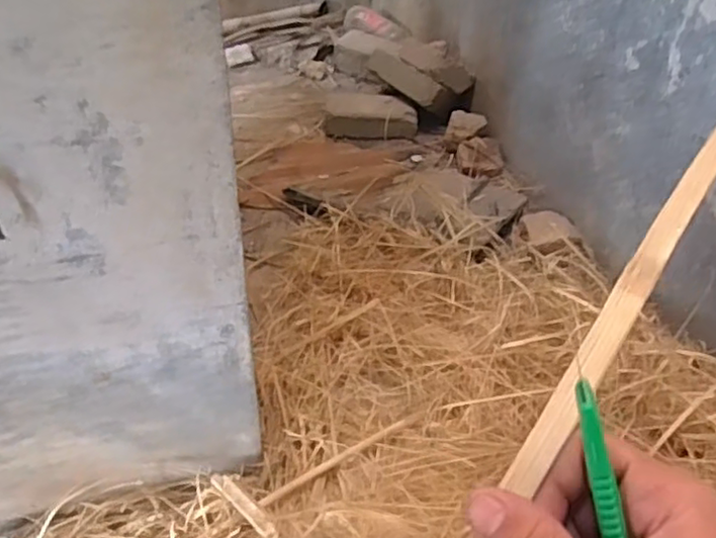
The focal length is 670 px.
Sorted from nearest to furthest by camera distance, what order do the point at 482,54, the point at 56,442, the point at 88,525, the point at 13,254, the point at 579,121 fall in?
the point at 13,254 → the point at 56,442 → the point at 88,525 → the point at 579,121 → the point at 482,54

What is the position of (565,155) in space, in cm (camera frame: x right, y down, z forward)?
(39.2, -21.4, 125.5)

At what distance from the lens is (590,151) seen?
1.196 meters

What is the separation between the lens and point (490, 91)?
1.442 meters

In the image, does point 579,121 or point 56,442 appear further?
point 579,121

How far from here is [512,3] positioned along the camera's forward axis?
1292 millimetres

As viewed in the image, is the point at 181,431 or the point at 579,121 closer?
the point at 181,431

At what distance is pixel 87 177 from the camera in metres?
0.519

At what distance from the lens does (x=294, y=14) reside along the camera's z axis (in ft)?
6.057

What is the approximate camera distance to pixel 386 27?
173.7 centimetres

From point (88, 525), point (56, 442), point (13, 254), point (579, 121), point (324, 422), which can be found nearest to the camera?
point (13, 254)

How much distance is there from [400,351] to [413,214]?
27.9 centimetres

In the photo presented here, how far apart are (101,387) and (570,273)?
0.819 m

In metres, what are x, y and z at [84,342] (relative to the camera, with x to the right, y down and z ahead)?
(-0.261, 0.070, 0.635)

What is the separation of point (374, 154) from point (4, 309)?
99.1 cm

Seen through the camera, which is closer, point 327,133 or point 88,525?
point 88,525

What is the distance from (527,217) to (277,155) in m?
0.529

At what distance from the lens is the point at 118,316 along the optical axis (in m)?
0.627

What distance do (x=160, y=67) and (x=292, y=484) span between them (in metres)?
0.589

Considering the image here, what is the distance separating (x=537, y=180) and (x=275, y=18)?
3.032 feet

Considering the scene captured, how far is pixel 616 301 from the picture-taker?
0.971ft

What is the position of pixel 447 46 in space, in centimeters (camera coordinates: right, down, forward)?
(21.2, -52.9, 158.1)

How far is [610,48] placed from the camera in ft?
3.605
